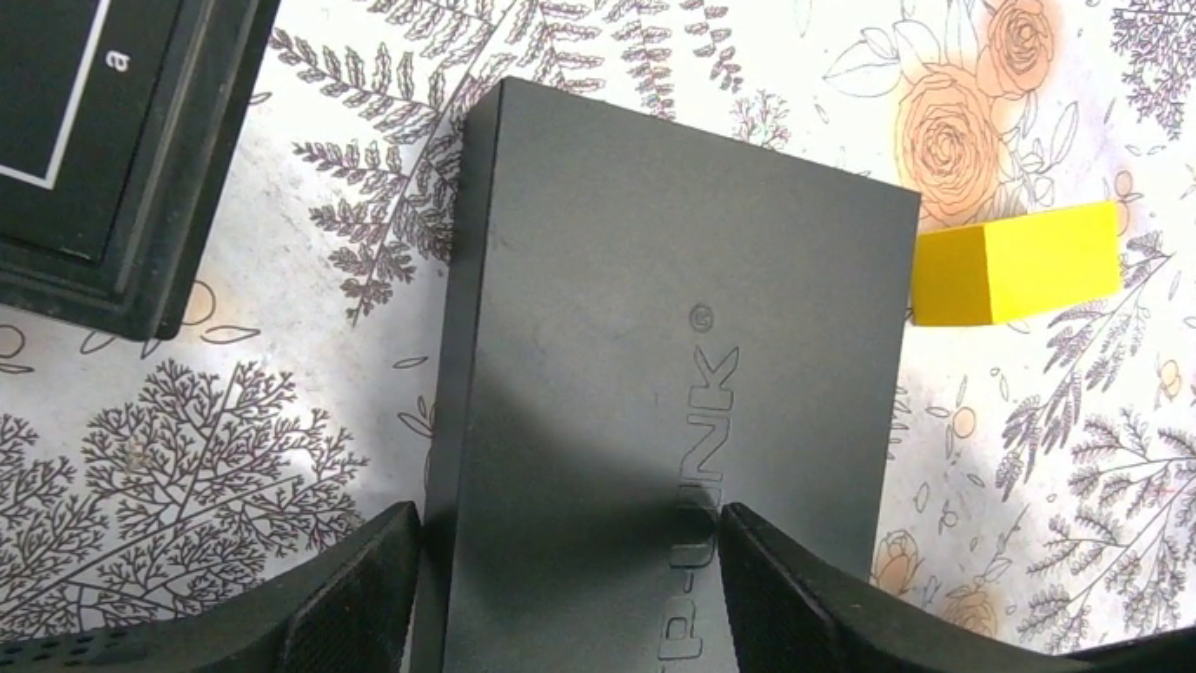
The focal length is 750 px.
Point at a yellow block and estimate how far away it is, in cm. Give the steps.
Location: (1000, 270)
Opposite edges: (1007, 220), (1024, 314)
Span in pixels = sqrt((1024 - 1007)^2 + (314 - 220)^2) = 96 px
True span: about 2.4 cm
Distance from the camera = focal length * true span / span in pixels = 750 * 2.4 / 96 = 18.8 cm
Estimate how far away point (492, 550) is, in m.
0.134
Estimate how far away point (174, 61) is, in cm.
9.6
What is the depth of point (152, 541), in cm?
13.4
